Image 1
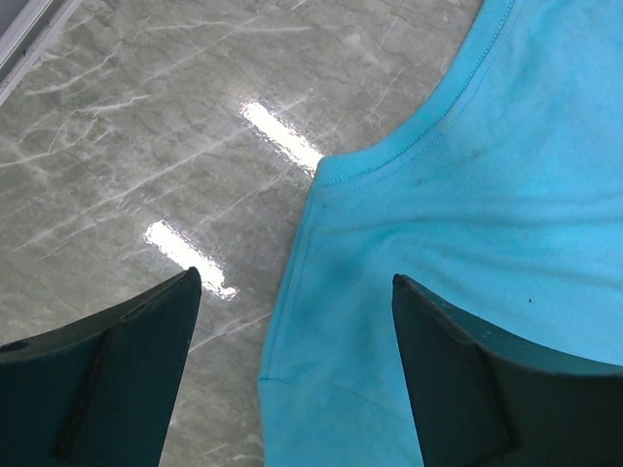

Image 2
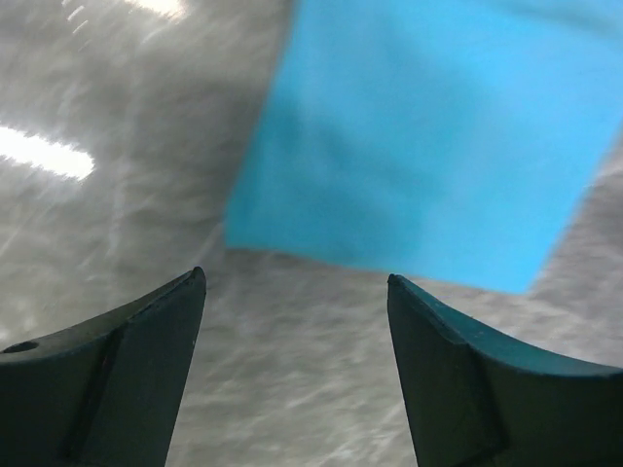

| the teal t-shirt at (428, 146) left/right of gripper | Right. |
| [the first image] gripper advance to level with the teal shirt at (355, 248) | 6 centimetres. |
